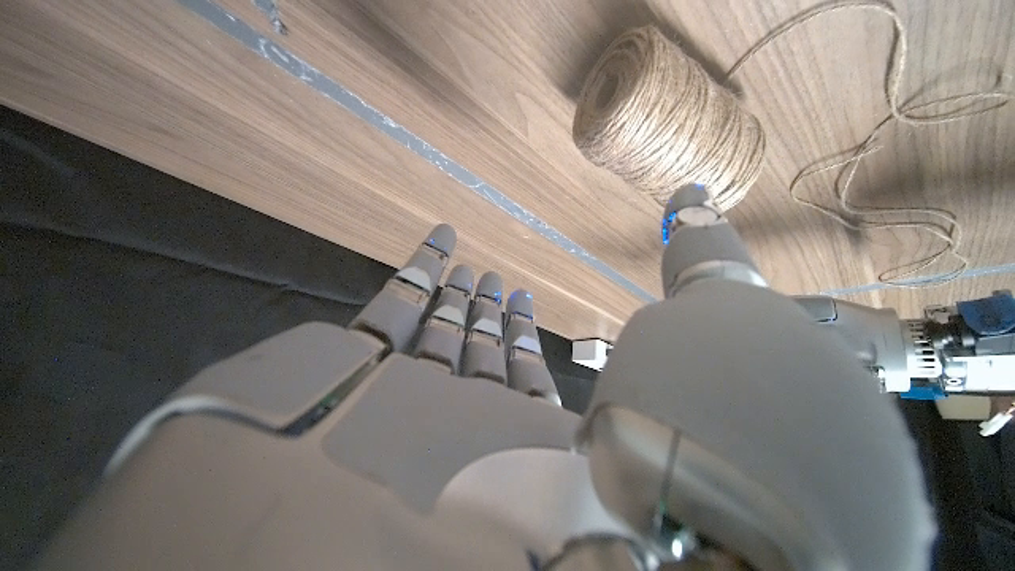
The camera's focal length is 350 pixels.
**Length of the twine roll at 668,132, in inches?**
4.5

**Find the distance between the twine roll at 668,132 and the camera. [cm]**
18.5

